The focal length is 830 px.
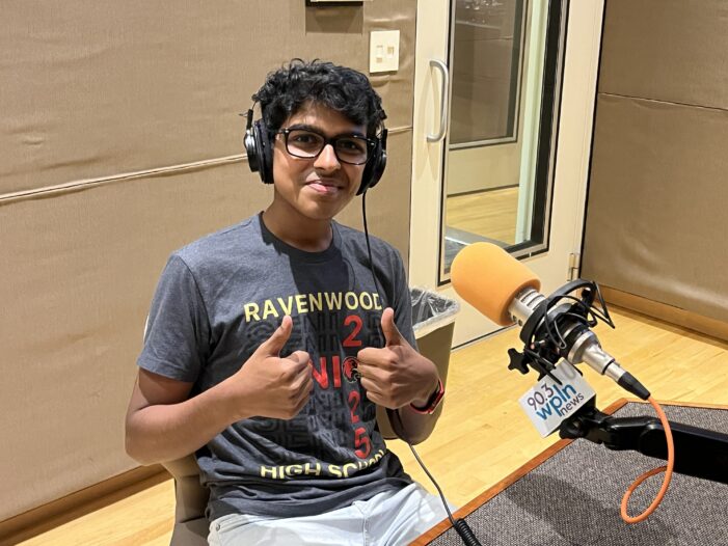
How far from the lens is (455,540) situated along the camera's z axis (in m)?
1.07

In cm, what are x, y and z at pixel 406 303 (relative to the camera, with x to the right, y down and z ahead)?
(7, 5, 142)

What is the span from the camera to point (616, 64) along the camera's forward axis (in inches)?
141

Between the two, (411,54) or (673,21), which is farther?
(673,21)

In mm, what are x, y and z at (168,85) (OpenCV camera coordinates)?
(-511, -491, 2170)

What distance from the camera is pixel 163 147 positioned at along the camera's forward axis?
2.21 metres

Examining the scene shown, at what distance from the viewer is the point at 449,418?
285 centimetres

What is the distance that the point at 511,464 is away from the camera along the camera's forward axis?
2578 millimetres

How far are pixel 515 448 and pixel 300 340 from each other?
1587 millimetres

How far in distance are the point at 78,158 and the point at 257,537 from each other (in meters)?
1.23

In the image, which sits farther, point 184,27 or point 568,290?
point 184,27

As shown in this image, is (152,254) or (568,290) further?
(152,254)

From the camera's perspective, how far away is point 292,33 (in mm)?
2381

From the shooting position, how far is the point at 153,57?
2.12 metres

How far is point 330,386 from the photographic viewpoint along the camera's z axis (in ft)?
4.23

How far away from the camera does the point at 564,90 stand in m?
3.47

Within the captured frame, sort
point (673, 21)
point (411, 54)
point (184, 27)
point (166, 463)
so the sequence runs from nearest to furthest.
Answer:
point (166, 463) < point (184, 27) < point (411, 54) < point (673, 21)

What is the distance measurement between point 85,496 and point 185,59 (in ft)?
4.12

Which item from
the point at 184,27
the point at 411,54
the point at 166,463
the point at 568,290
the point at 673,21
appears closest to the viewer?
the point at 568,290

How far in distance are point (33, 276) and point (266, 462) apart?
1.09m

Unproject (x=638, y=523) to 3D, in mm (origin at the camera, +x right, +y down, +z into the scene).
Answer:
(375, 343, 1135)

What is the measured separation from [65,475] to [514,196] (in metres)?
2.16

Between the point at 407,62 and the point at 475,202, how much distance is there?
2.65 ft
